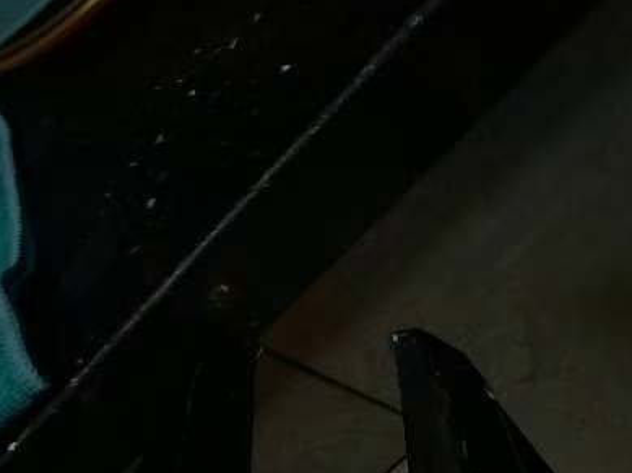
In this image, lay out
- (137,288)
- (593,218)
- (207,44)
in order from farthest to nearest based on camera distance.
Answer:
(593,218)
(207,44)
(137,288)

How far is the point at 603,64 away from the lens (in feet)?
0.702

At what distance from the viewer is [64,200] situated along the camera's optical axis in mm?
209

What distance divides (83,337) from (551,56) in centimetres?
14.9

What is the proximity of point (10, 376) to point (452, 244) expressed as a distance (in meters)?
0.155

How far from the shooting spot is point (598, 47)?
20.5 cm

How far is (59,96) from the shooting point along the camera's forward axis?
0.243 meters

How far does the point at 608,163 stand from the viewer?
0.846ft

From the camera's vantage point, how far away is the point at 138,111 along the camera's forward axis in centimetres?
20.3

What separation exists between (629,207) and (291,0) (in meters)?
0.182

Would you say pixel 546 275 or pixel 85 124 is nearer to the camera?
pixel 85 124

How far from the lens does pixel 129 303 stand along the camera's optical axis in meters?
0.165

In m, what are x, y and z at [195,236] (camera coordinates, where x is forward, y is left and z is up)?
(0.160, 0.030, 0.000)

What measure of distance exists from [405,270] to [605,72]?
0.091 metres

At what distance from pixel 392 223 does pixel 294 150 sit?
0.071 meters

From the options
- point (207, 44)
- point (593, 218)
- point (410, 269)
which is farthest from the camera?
point (593, 218)

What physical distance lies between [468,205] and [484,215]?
0.011 metres

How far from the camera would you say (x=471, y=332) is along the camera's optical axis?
289mm

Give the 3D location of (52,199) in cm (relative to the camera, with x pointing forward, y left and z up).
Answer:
(21.4, 8.8, 1.3)

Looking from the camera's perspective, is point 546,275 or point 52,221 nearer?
point 52,221

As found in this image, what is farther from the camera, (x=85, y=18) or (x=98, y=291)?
(x=85, y=18)

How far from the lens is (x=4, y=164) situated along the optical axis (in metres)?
0.240

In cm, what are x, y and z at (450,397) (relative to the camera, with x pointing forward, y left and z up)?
(8.3, -1.7, -2.0)
